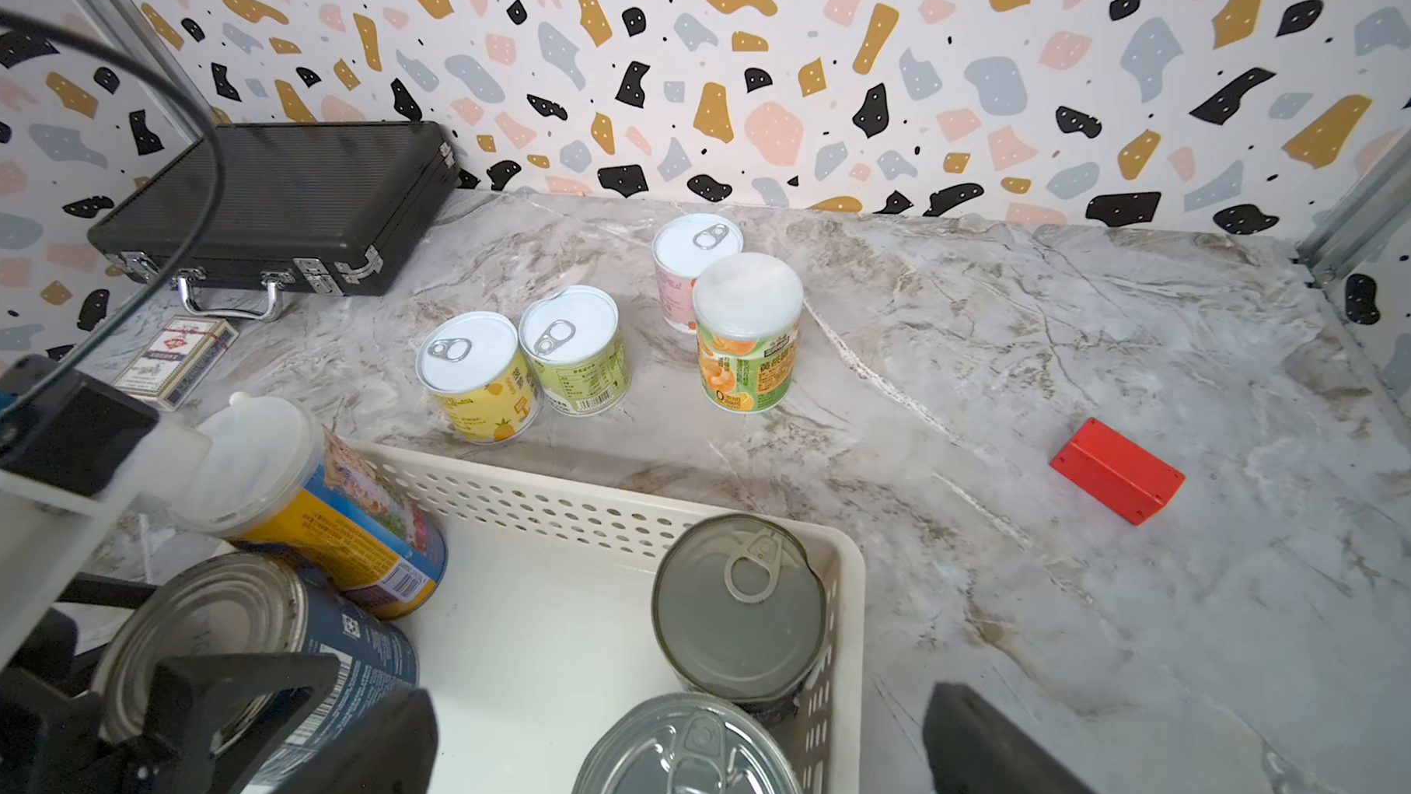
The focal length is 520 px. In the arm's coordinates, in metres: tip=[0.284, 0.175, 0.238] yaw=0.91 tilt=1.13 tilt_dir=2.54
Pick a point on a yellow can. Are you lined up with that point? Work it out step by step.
Yellow can: at (473, 371)
Spot straight below the gripper: (723, 782)
Gap right in the image ≈ -0.171 m
Gap up in the image ≈ 0.233 m
Image right, in the arm's axes = (cos(yaw), sin(yaw)) = (cos(0.91), sin(0.91)) = (0.614, 0.790)
Image up, in the arm's axes = (-sin(yaw), cos(yaw)) = (-0.790, 0.614)
Move = gap right × image right + gap up × image up = -0.171 × (0.614, 0.790) + 0.233 × (-0.790, 0.614) = (-0.289, 0.008) m
New position = tip + move = (0.284, 0.175) + (-0.289, 0.008) = (-0.005, 0.183) m
Distance to move = √((-0.289)² + 0.008²) = 0.289 m
Lined up (within 0.02 m)? 0.289 ≥ 0.02, so no
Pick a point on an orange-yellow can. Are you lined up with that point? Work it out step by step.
Orange-yellow can: at (335, 515)
Spot straight below the gripper: (723, 782)
Gap right in the image ≈ -0.189 m
Gap up in the image ≈ 0.105 m
Image right, in the arm's axes = (cos(yaw), sin(yaw)) = (cos(0.91), sin(0.91)) = (0.614, 0.790)
Image up, in the arm's axes = (-sin(yaw), cos(yaw)) = (-0.790, 0.614)
Move = gap right × image right + gap up × image up = -0.189 × (0.614, 0.790) + 0.105 × (-0.790, 0.614) = (-0.199, -0.085) m
New position = tip + move = (0.284, 0.175) + (-0.199, -0.085) = (0.085, 0.090) m
Distance to move = √((-0.199)² + (-0.085)²) = 0.216 m
Lined up (within 0.02 m)? 0.216 ≥ 0.02, so no
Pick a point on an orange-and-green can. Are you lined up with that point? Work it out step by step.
Orange-and-green can: at (748, 331)
Spot straight below the gripper: (723, 782)
Gap right in the image ≈ 0.023 m
Gap up in the image ≈ 0.232 m
Image right, in the arm's axes = (cos(yaw), sin(yaw)) = (cos(0.91), sin(0.91)) = (0.614, 0.790)
Image up, in the arm's axes = (-sin(yaw), cos(yaw)) = (-0.790, 0.614)
Move = gap right × image right + gap up × image up = 0.023 × (0.614, 0.790) + 0.232 × (-0.790, 0.614) = (-0.169, 0.161) m
New position = tip + move = (0.284, 0.175) + (-0.169, 0.161) = (0.115, 0.336) m
Distance to move = √((-0.169)² + 0.161²) = 0.233 m
Lined up (within 0.02 m)? 0.233 ≥ 0.02, so no
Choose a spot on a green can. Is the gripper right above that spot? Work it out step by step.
Green can: at (574, 348)
Spot straight below the gripper: (723, 782)
Gap right in the image ≈ -0.101 m
Gap up in the image ≈ 0.250 m
Image right, in the arm's axes = (cos(yaw), sin(yaw)) = (cos(0.91), sin(0.91)) = (0.614, 0.790)
Image up, in the arm's axes = (-sin(yaw), cos(yaw)) = (-0.790, 0.614)
Move = gap right × image right + gap up × image up = -0.101 × (0.614, 0.790) + 0.250 × (-0.790, 0.614) = (-0.260, 0.074) m
New position = tip + move = (0.284, 0.175) + (-0.260, 0.074) = (0.024, 0.249) m
Distance to move = √((-0.260)² + 0.074²) = 0.270 m
Lined up (within 0.02 m)? 0.270 ≥ 0.02, so no
